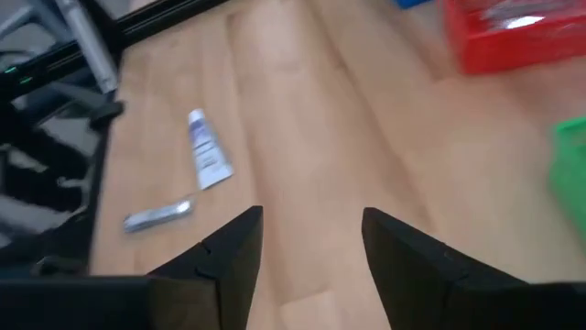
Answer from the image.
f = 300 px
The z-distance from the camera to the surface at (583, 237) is 20.1cm.
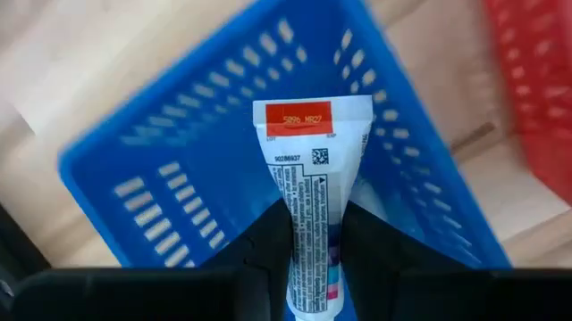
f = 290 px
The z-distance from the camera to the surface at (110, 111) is 15.6cm.
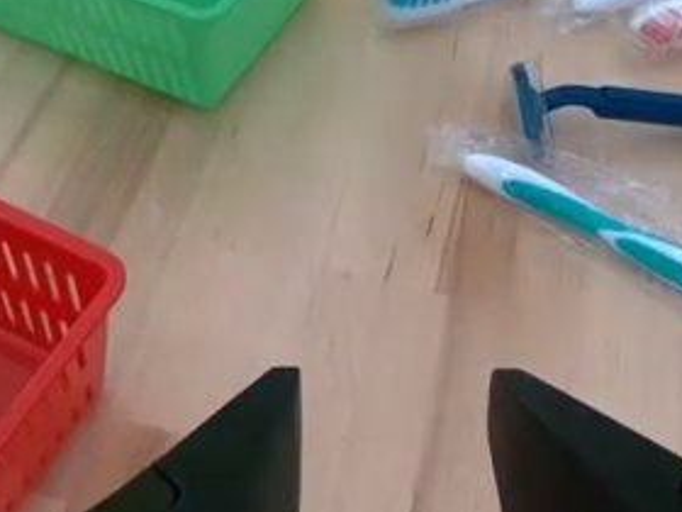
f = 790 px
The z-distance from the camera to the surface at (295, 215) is 27.3cm.
